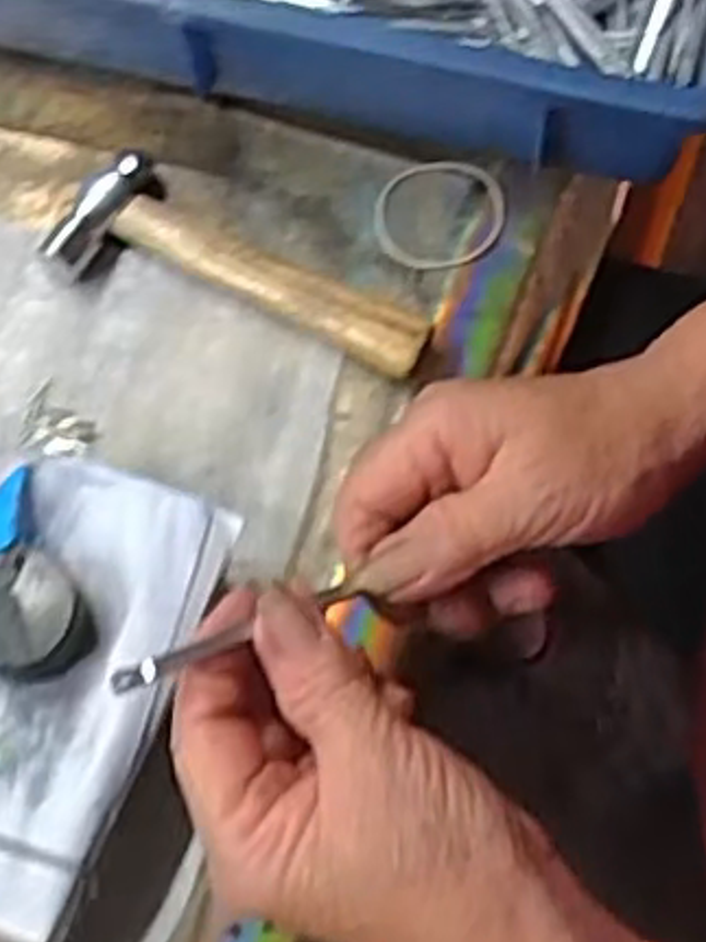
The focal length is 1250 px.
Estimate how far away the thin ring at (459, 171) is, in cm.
52.4
